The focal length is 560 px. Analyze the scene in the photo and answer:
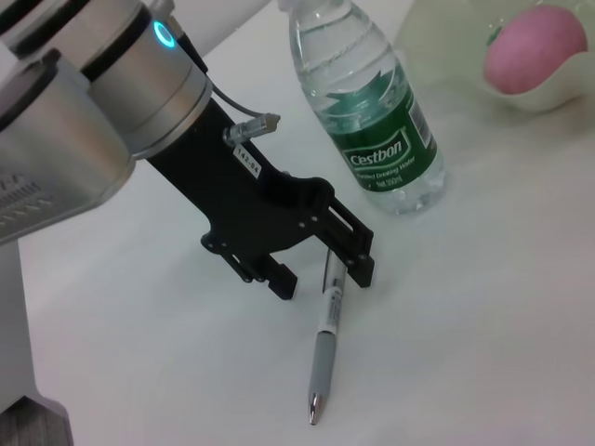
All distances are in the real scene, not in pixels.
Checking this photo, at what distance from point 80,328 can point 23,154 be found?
35.1 centimetres

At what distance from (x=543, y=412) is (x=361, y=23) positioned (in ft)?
0.725

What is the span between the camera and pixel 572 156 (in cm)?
35.4

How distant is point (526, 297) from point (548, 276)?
1.7 cm

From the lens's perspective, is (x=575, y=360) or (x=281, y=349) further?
(x=281, y=349)

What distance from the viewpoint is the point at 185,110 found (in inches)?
10.08

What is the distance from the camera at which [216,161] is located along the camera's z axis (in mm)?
281

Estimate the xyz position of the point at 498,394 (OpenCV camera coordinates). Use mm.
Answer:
(95, 83, 276)

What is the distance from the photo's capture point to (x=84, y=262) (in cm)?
58.4

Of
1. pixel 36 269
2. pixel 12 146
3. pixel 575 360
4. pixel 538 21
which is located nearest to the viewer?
pixel 12 146

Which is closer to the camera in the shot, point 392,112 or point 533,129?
point 392,112

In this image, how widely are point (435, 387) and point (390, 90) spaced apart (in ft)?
0.554

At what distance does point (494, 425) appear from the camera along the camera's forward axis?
0.267 meters

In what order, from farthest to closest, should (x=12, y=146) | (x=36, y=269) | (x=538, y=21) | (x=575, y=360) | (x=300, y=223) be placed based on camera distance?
(x=36, y=269) → (x=538, y=21) → (x=300, y=223) → (x=575, y=360) → (x=12, y=146)

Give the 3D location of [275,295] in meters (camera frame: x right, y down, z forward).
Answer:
(-0.020, 0.051, 0.404)

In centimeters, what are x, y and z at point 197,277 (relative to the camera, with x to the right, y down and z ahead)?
(-8.9, 4.4, 46.8)

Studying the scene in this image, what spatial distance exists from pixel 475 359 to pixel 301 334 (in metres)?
0.116

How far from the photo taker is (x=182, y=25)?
820 millimetres

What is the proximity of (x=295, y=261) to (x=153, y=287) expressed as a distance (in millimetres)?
145

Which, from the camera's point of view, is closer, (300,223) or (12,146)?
(12,146)

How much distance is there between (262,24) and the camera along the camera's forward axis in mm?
800

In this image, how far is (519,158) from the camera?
0.375 m

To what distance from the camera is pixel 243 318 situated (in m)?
0.405
